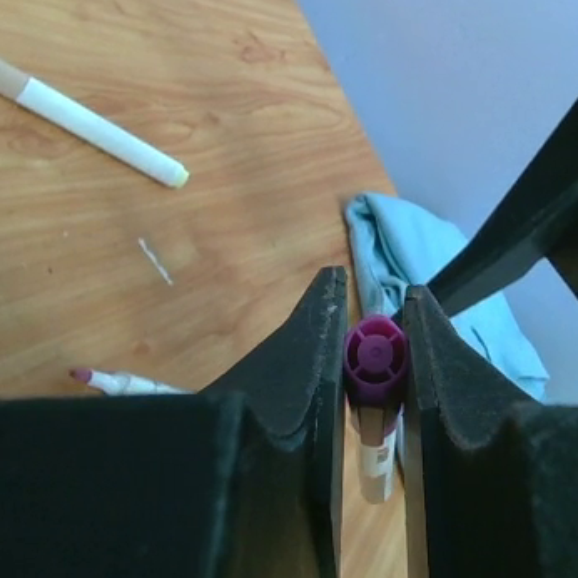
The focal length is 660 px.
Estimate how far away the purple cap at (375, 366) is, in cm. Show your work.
True size ≈ 1.6 cm
Edge pixels: (375, 316), (375, 405)
Size in the image = 405 - 316 = 89 px
Depth = focal length * true size / size in the image = 660 * 1.6 / 89 = 11.9 cm
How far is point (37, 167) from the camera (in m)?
0.270
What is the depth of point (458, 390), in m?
0.084
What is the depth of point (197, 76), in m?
0.421
